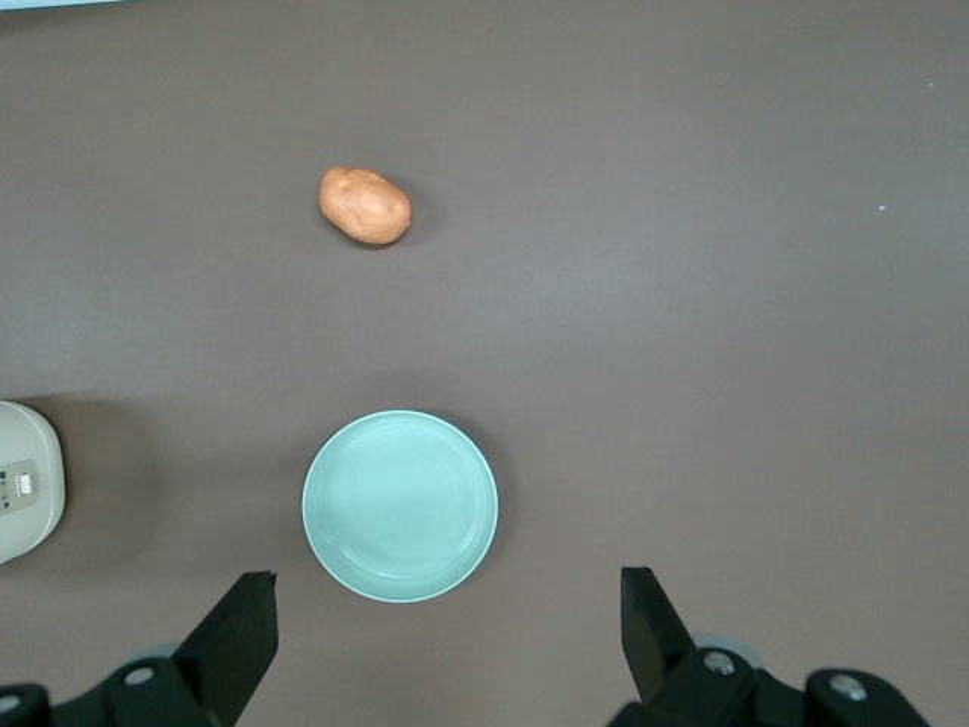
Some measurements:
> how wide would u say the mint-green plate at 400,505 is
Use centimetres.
20 centimetres, roughly.
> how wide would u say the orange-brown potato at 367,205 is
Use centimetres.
9 centimetres, roughly.
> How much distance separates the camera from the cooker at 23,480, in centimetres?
Roughly 54 centimetres from the viewpoint.
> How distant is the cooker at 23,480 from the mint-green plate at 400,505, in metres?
0.35 metres or so.
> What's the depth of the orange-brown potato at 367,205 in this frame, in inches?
Estimated at 22 inches.
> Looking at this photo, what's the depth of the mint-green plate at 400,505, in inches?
The mint-green plate at 400,505 sits about 24 inches away.
